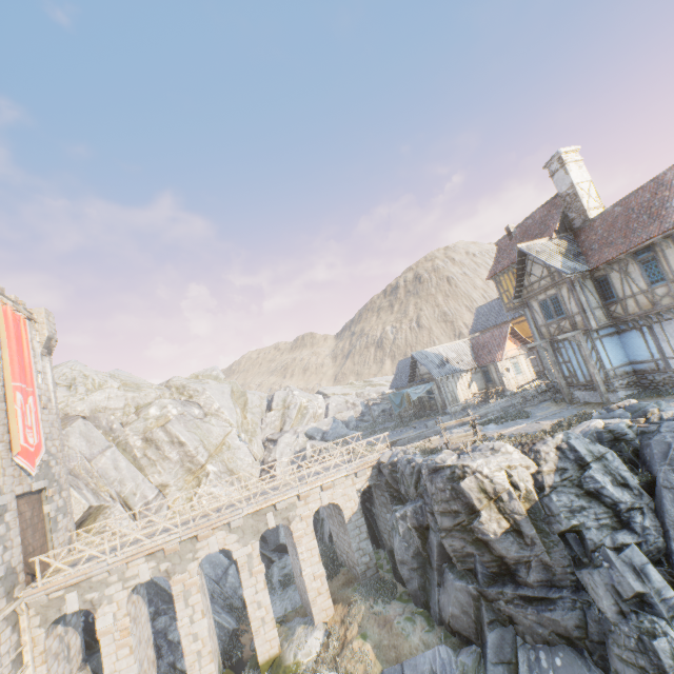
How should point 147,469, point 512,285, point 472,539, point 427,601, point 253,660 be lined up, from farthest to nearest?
point 147,469 → point 512,285 → point 253,660 → point 427,601 → point 472,539

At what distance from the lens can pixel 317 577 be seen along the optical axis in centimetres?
1797

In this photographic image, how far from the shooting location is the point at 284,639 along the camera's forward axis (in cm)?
1759

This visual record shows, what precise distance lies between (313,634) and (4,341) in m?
21.0

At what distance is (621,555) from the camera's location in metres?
10.5

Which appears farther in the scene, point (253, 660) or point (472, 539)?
point (253, 660)

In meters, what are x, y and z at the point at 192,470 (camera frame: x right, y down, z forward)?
(-13.39, 12.32, 31.17)

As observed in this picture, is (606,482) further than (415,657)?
No

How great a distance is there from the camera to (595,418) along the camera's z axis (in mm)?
14906

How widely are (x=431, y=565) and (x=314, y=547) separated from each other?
6.31 m

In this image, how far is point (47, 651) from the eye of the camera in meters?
14.2

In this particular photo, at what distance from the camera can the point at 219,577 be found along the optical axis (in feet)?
81.9

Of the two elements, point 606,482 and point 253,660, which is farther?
point 253,660

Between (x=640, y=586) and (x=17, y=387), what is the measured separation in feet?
86.4

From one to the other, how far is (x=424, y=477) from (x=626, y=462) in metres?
7.65

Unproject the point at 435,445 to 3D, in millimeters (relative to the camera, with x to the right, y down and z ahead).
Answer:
(5762, 6378, 19719)

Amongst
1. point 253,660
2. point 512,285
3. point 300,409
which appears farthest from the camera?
point 300,409

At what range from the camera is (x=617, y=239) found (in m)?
16.9

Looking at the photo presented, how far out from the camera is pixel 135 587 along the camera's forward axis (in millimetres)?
16906

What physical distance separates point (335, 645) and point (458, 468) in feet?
34.9

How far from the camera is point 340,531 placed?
67.5ft

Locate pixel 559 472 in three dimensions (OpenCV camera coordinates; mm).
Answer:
(8251, 5013, 12484)

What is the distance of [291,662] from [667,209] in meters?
26.6
